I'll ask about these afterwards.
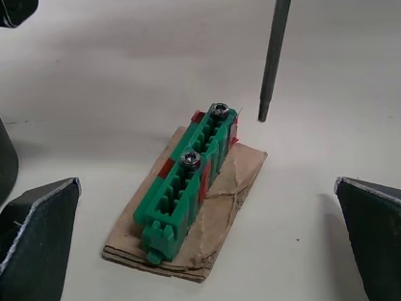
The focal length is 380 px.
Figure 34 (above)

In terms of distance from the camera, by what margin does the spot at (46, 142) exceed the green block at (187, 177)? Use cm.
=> ~2.3 cm
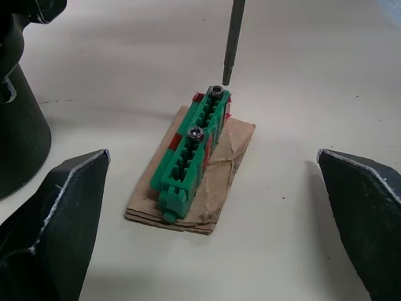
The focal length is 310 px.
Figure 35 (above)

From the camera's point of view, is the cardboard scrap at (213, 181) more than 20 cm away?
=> no
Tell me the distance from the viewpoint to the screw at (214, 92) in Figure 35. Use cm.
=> ~11.0 cm
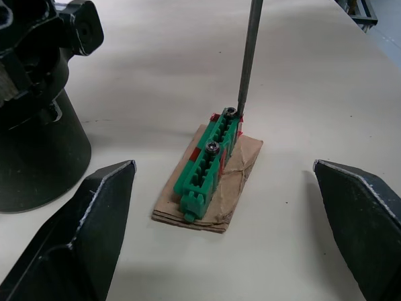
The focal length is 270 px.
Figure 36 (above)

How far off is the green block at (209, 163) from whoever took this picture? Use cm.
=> ~9.6 cm
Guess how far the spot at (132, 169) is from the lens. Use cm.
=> ~10.1 cm
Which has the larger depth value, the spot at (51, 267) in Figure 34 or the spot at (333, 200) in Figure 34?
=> the spot at (333, 200) in Figure 34
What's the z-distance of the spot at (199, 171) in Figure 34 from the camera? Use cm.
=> ~9.8 cm
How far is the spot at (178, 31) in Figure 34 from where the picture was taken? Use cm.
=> ~17.6 cm
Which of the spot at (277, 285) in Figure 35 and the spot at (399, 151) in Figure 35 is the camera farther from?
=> the spot at (399, 151) in Figure 35
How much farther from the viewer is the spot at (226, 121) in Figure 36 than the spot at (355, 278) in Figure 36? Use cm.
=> ~3.7 cm
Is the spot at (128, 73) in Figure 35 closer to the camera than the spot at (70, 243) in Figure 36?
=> no
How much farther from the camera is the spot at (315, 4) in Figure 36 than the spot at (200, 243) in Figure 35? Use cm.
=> 14.4 cm
